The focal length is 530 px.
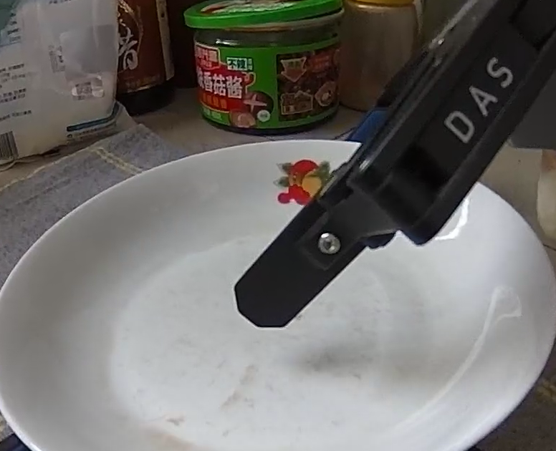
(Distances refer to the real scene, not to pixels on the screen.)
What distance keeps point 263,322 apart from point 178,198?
9.3cm

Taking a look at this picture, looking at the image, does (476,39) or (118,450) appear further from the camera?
(118,450)

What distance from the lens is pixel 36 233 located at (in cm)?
24.9

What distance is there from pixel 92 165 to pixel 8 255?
3.37 inches

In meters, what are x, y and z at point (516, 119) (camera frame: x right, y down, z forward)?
(0.047, -0.022, 0.097)

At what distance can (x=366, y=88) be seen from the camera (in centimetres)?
36.1

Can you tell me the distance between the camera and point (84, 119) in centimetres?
32.0

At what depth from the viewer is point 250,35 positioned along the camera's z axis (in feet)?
0.984

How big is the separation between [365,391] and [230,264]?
77mm

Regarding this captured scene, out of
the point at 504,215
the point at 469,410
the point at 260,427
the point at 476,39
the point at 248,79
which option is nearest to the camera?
the point at 476,39

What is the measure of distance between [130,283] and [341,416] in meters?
0.094

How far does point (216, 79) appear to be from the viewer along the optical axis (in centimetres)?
32.5

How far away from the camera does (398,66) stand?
353mm

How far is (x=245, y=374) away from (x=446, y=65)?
0.108m

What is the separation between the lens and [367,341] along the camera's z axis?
0.167 metres

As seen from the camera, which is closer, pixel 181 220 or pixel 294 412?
pixel 294 412

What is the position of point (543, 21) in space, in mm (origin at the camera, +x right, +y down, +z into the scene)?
(58, -46, 101)

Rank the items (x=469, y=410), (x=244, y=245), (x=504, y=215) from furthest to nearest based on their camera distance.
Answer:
1. (x=244, y=245)
2. (x=504, y=215)
3. (x=469, y=410)

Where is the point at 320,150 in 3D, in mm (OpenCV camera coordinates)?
(18, -32, 229)

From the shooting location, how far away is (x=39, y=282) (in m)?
0.168

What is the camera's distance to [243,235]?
21.7 cm

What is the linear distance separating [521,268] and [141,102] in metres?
0.297

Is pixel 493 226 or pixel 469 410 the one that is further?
pixel 493 226
